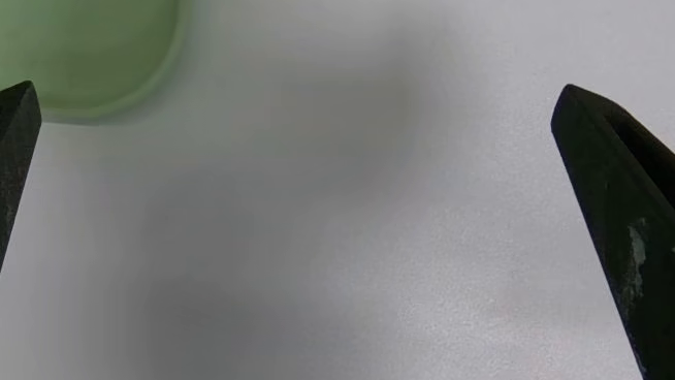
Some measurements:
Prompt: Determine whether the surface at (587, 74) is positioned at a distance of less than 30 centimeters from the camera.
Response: Yes

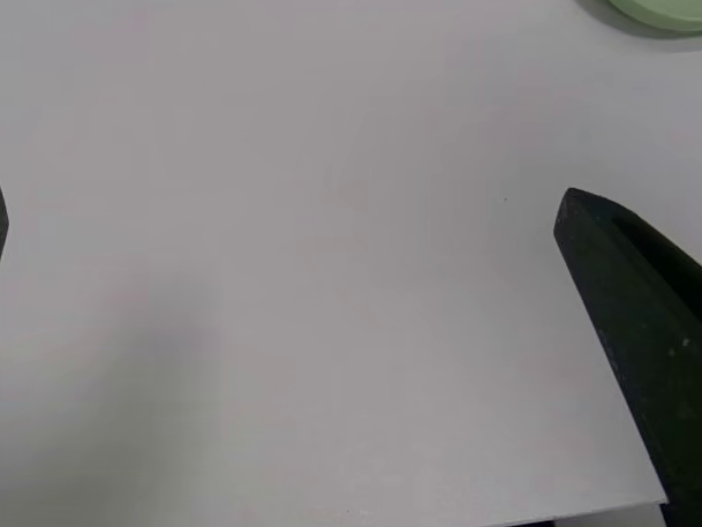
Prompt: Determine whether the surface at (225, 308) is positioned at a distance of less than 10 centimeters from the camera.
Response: No

